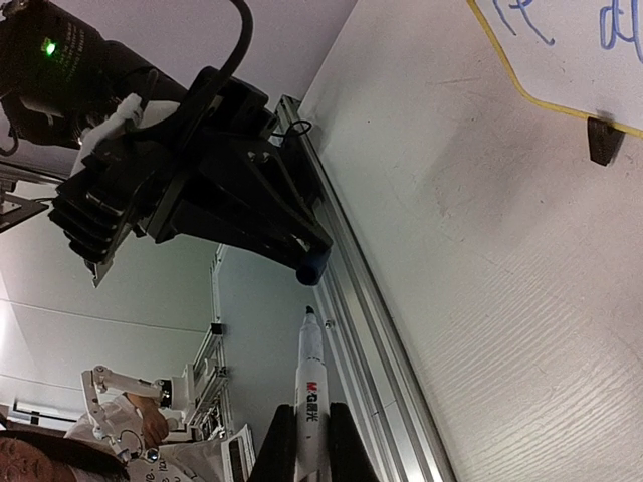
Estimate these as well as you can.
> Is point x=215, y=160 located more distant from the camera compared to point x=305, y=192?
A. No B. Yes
A
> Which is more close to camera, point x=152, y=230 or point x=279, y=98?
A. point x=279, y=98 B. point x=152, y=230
B
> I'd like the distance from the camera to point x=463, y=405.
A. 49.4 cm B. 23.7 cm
B
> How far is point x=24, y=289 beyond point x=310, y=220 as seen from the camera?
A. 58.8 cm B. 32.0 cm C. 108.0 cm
C
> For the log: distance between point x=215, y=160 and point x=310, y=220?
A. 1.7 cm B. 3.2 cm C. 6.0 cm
C
